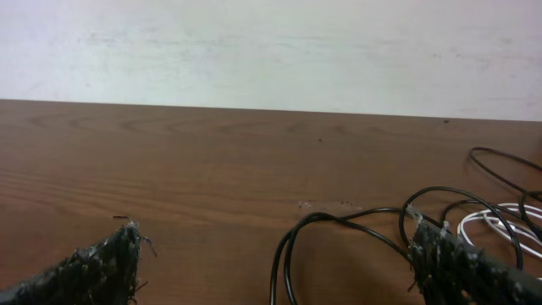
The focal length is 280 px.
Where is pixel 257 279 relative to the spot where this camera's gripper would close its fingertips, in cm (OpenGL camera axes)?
(-1.0, -8.9, -17.0)

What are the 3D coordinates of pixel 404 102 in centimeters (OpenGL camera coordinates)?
(27.9, 10.1, -56.1)

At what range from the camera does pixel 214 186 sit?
38.3cm

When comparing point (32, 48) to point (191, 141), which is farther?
point (32, 48)

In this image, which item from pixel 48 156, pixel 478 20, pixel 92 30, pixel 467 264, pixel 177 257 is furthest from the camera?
pixel 92 30

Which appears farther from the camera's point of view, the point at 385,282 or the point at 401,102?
the point at 401,102

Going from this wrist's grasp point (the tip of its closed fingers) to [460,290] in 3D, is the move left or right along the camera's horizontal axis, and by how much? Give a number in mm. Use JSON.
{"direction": "right", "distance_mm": 50}

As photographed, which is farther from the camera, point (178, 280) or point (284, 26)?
point (284, 26)

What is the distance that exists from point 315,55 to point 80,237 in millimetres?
470

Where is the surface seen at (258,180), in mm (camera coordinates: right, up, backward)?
(-14, -42, -398)

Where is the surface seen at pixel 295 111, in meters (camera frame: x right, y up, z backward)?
(0.060, 0.086, -0.598)

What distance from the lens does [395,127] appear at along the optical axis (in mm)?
549

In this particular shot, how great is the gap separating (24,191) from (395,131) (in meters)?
0.605

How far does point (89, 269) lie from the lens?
0.068 m

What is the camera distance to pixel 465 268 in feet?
0.227

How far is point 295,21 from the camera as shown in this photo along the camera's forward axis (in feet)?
1.654

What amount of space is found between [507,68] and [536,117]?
0.136 meters

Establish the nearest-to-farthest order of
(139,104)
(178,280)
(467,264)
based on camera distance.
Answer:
(467,264), (178,280), (139,104)

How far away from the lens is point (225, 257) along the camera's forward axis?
28.5 cm

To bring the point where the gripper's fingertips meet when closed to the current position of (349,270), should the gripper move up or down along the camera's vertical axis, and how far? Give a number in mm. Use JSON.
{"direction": "down", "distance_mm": 84}

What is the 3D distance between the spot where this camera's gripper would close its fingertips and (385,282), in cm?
22.2

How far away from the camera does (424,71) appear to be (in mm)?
527

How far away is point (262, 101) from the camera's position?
590 mm

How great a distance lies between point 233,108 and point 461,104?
1.551 ft

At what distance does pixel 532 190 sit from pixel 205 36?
58.8 centimetres

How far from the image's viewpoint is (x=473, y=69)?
51.7 centimetres

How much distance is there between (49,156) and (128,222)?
0.235m
